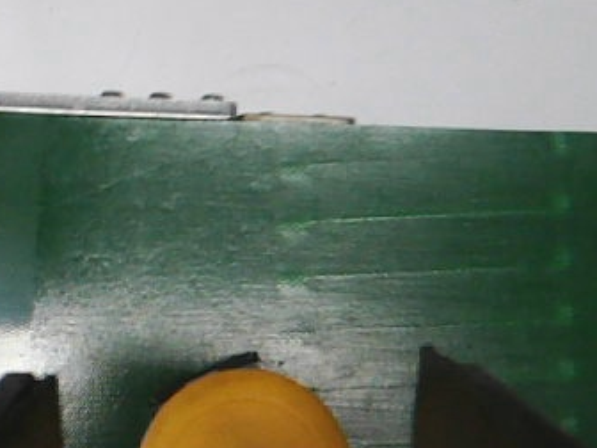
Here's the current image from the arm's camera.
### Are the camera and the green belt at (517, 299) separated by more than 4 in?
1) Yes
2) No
1

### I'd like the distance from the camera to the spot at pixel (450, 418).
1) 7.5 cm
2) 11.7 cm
2

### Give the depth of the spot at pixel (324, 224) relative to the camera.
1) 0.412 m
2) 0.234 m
2

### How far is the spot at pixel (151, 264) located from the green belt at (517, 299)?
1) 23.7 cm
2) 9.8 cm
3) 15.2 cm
2

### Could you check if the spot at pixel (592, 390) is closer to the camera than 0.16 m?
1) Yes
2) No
2

